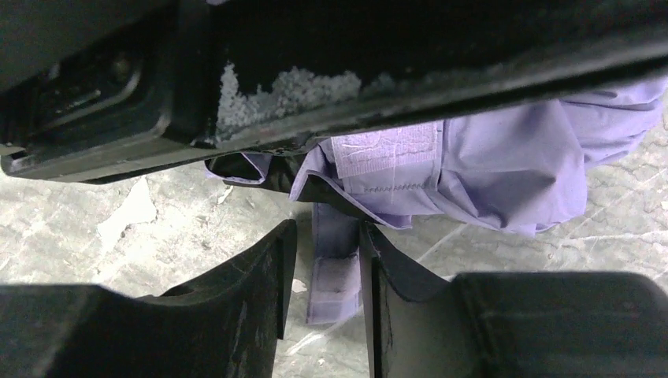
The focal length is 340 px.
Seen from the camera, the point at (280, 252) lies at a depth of 11.1 centimetres.
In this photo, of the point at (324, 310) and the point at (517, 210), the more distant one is the point at (324, 310).
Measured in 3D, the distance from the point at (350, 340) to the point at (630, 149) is 13.0 centimetres.
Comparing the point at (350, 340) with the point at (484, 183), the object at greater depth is the point at (350, 340).
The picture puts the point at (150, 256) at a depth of 15.4 centimetres.
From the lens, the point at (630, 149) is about 10.0 centimetres away.
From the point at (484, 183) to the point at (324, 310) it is 9.2 centimetres.
